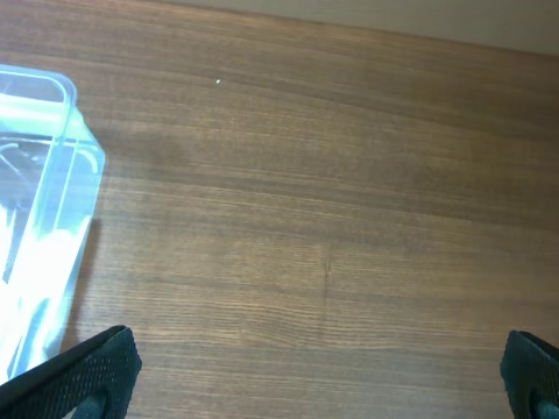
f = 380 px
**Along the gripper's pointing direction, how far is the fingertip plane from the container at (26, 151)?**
0.279 m.

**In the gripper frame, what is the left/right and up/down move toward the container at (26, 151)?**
Left: 0.286 m; down: 0.029 m.

